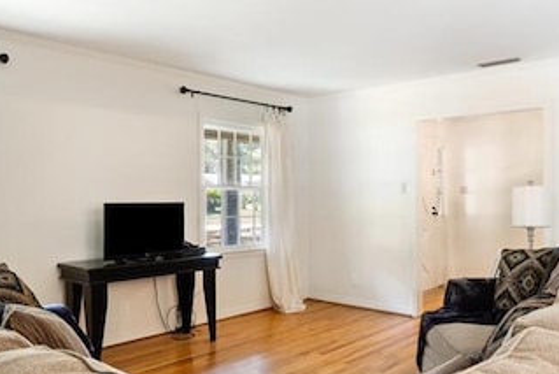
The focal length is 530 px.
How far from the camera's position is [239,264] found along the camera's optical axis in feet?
17.7

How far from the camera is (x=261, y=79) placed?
526 centimetres

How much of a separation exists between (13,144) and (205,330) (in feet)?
7.36

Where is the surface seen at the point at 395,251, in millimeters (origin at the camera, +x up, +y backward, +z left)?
(-677, -5497, -1206)

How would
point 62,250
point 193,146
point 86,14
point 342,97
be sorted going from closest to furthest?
point 86,14, point 62,250, point 193,146, point 342,97

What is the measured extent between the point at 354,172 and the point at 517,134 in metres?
2.20

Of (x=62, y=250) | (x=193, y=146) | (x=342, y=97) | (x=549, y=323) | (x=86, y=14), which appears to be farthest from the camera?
(x=342, y=97)

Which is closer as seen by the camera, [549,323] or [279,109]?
[549,323]

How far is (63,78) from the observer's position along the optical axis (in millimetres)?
4113

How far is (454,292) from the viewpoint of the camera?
3.34m

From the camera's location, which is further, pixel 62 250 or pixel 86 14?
pixel 62 250

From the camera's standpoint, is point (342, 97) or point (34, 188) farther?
point (342, 97)

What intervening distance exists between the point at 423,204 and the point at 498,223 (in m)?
1.17

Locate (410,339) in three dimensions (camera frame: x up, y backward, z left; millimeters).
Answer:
(-1293, -4461, -1114)

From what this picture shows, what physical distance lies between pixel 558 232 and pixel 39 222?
4.15 metres

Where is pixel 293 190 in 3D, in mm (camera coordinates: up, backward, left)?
(-40, -5854, -155)

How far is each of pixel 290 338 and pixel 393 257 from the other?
158 cm

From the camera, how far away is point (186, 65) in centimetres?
471

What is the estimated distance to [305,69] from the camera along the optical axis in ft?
15.8

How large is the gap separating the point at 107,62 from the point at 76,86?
362 millimetres

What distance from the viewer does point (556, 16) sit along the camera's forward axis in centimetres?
339

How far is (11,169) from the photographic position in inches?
150

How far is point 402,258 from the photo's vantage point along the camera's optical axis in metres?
5.45
